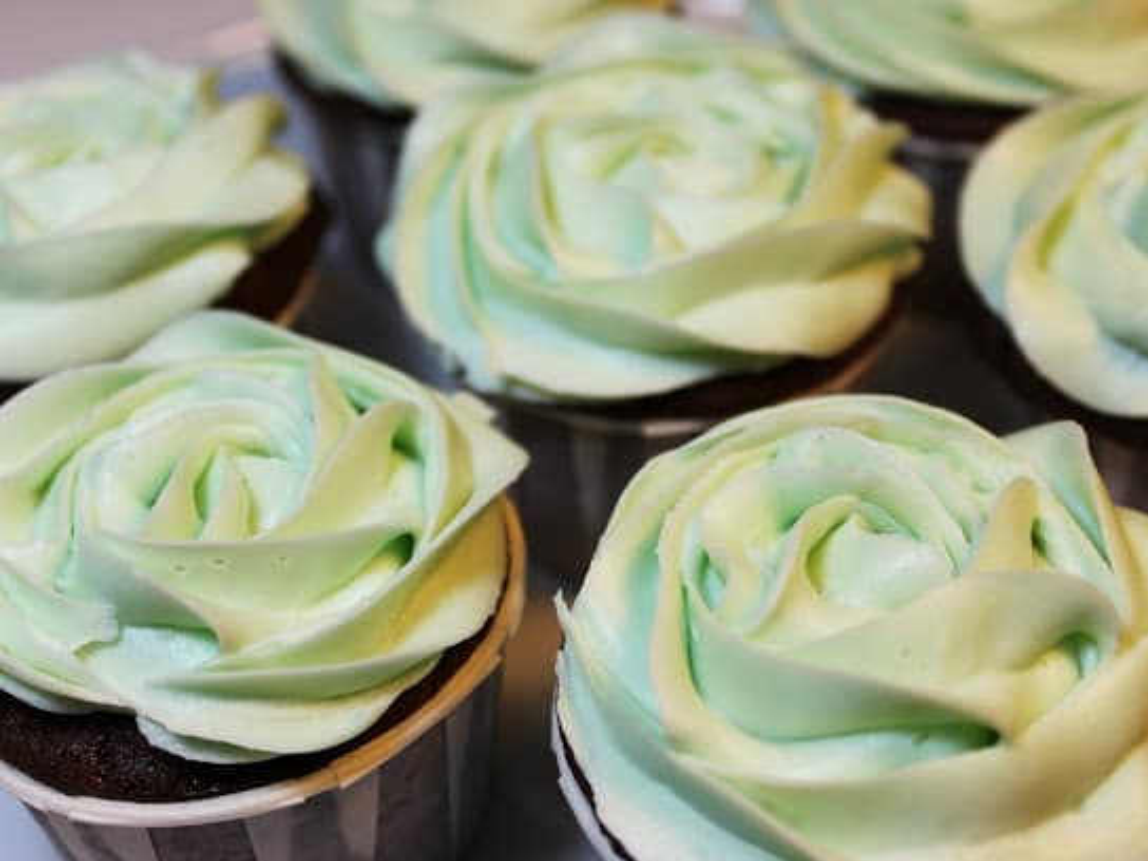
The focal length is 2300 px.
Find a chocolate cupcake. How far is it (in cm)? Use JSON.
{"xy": [646, 250], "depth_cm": 29.3}
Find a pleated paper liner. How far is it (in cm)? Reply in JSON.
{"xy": [638, 435], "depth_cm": 29.1}
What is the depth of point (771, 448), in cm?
25.6
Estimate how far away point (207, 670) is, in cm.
24.2
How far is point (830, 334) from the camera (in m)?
0.294
